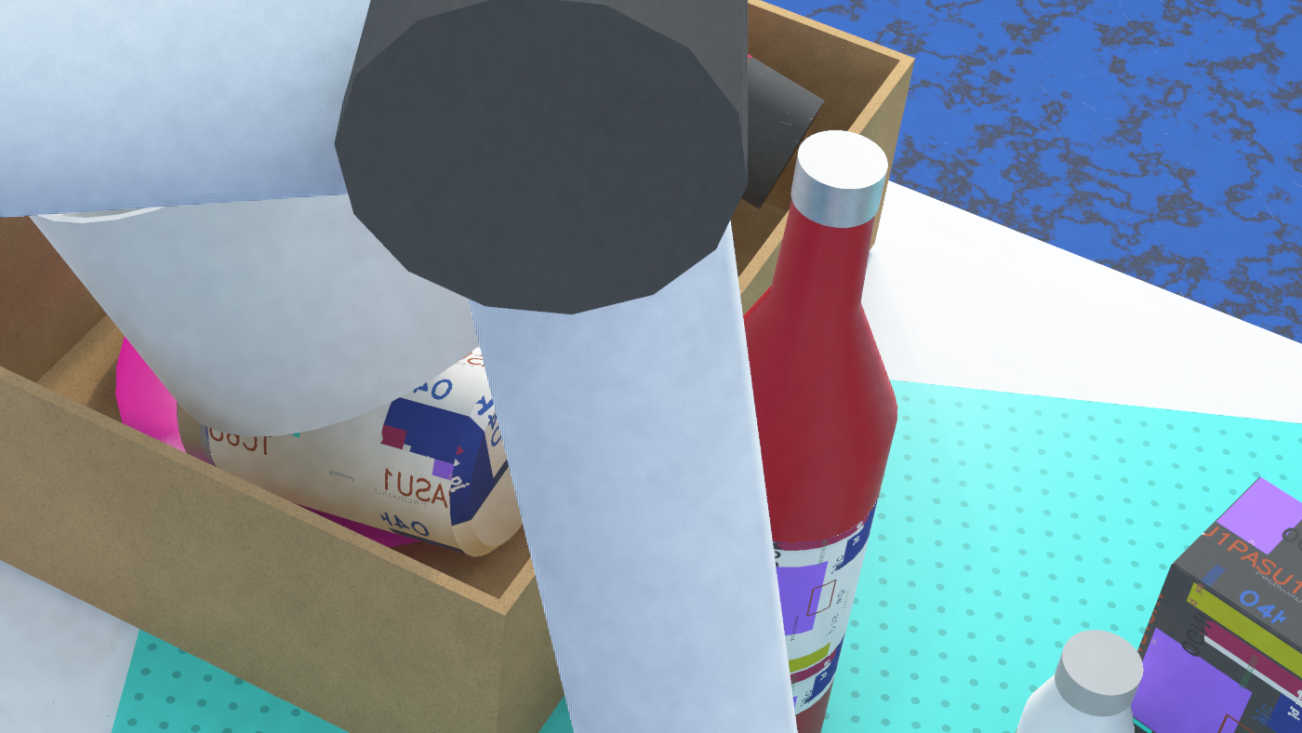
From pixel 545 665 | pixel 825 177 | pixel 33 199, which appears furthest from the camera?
pixel 545 665

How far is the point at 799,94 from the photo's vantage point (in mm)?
1075

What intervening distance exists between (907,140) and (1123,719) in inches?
68.12

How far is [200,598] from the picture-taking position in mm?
934

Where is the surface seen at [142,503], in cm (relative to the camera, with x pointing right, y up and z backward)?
(-20.1, -5.4, -91.1)

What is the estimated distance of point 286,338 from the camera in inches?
33.69

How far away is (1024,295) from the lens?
1.178 meters

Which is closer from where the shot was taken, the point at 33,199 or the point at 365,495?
the point at 33,199

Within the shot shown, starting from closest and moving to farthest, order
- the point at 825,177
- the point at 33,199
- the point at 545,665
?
the point at 33,199 → the point at 825,177 → the point at 545,665

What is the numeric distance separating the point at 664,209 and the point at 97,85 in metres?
0.115

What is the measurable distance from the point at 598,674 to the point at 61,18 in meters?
0.224

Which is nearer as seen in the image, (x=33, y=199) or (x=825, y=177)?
(x=33, y=199)

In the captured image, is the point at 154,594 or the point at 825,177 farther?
the point at 154,594

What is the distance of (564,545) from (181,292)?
0.338 metres

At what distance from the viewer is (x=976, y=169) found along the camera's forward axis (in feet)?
8.239

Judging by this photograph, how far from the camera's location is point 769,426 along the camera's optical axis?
81.0 centimetres

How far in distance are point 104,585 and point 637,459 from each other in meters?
0.498

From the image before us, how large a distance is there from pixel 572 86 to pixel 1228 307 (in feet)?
6.728

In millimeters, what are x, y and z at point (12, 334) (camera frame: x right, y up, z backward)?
(-286, 14, -1028)

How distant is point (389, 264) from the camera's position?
2.781 feet

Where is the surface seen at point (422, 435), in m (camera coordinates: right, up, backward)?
(-0.092, -0.028, -0.929)

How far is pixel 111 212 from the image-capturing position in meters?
0.961

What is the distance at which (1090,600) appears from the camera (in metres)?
1.033
